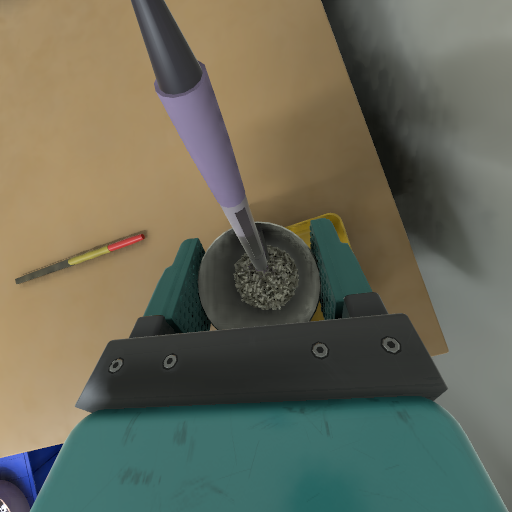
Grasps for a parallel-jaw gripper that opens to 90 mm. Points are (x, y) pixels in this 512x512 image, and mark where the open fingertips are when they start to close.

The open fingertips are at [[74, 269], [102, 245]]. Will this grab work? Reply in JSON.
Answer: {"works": false, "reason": "slips"}

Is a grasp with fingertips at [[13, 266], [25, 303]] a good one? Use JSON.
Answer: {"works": false, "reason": "slips"}

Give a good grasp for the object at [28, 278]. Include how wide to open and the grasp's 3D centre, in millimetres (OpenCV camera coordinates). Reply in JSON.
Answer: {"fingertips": [[75, 247], [82, 272]], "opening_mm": 32, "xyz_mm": [-220, 5, 271]}

